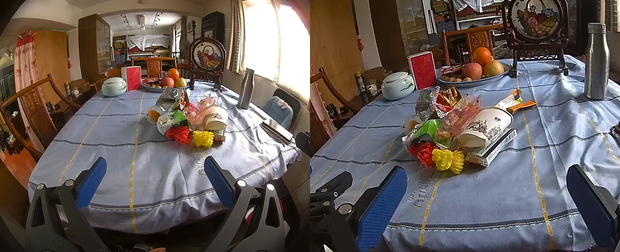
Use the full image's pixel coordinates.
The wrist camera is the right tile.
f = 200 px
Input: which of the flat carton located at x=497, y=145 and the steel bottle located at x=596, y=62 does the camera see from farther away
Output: the steel bottle
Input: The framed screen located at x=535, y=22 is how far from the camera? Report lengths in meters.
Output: 0.644 m
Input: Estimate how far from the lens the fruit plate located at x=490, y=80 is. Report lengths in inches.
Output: 27.7 in
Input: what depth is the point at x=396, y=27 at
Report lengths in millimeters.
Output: 2282 mm
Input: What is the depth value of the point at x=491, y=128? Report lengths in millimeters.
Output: 330 mm
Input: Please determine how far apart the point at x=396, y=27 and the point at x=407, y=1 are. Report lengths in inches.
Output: 24.0 in
